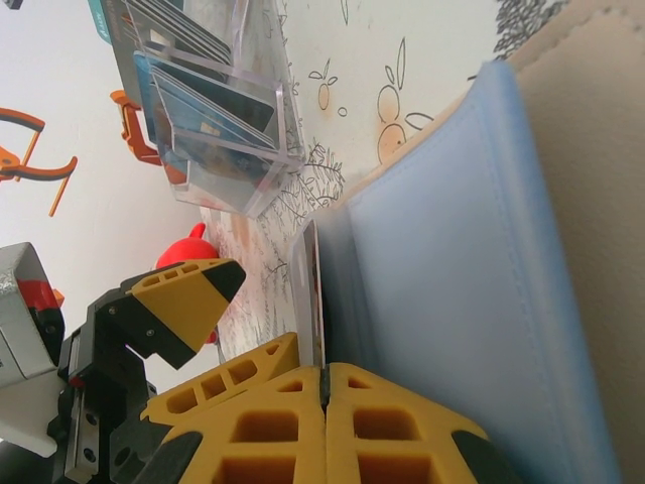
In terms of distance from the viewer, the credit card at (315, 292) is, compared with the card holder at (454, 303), farther.
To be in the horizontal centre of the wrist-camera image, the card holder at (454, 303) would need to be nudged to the left.
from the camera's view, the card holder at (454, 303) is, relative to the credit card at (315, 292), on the right.
